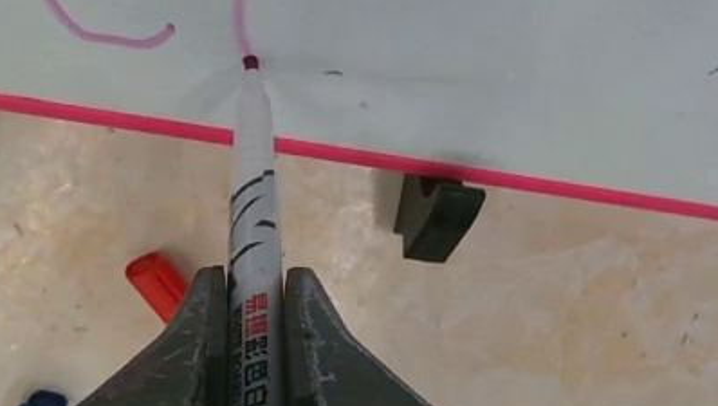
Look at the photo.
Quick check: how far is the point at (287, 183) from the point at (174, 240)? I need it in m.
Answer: 0.038 meters
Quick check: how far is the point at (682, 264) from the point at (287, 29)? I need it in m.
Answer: 0.165 meters
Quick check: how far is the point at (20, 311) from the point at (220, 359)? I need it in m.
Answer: 0.150 meters
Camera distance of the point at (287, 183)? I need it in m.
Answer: 0.233 meters
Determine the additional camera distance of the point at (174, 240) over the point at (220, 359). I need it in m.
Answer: 0.130 meters
